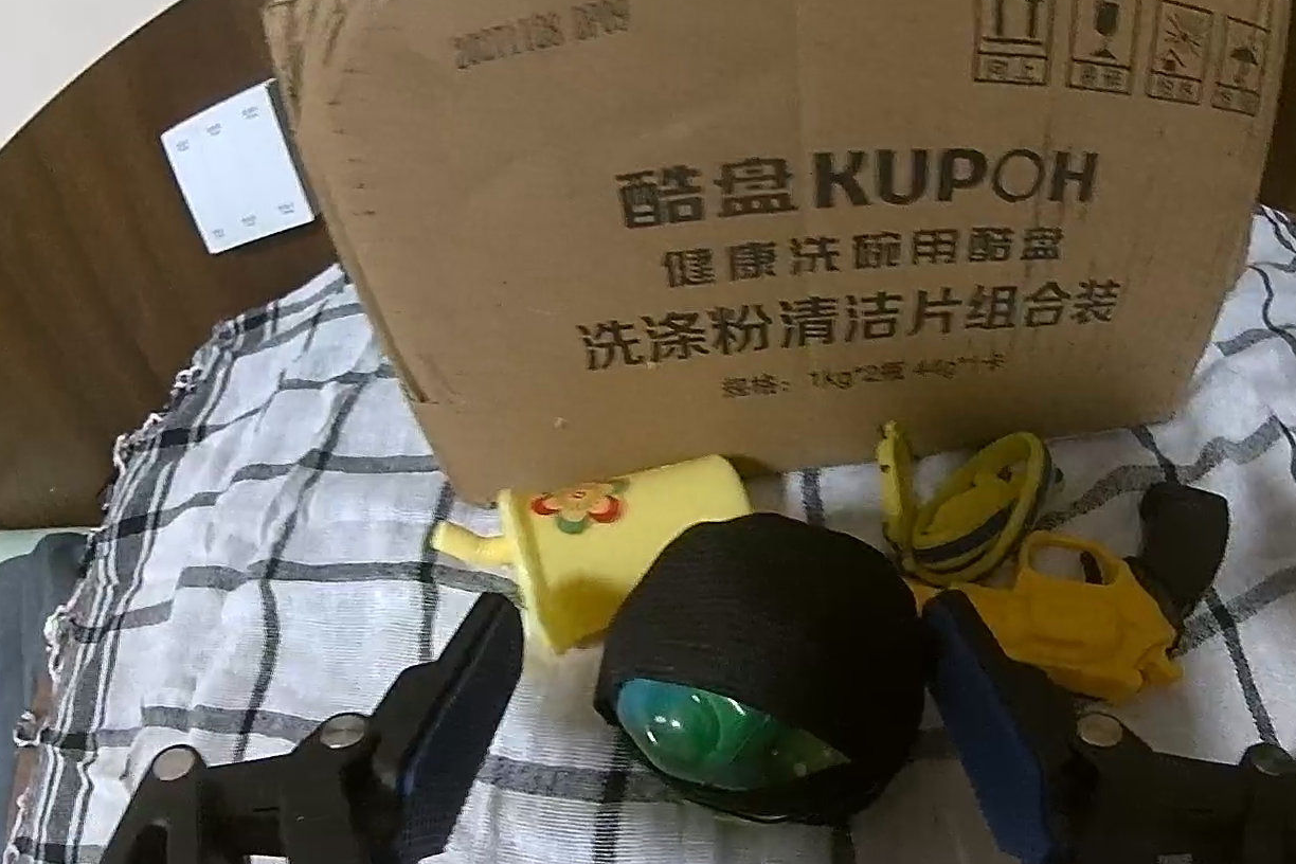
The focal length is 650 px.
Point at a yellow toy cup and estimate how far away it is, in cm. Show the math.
Position in the image: (611, 551)
Opposite edges: (515, 585), (737, 472)
Apparent size = sqrt((737 - 515)^2 + (585 - 472)^2) = 249 px
True size ≈ 5.8 cm
Depth = focal length * true size / apparent size = 650 * 5.8 / 249 = 15.1 cm
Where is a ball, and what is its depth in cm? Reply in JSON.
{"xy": [711, 737], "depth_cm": 9.3}
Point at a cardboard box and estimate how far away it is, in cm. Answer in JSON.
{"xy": [779, 159], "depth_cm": 11.9}
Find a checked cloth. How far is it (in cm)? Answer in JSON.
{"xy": [325, 517], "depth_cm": 18.7}
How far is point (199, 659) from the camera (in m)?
0.152
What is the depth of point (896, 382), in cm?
16.2
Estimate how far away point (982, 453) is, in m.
0.174
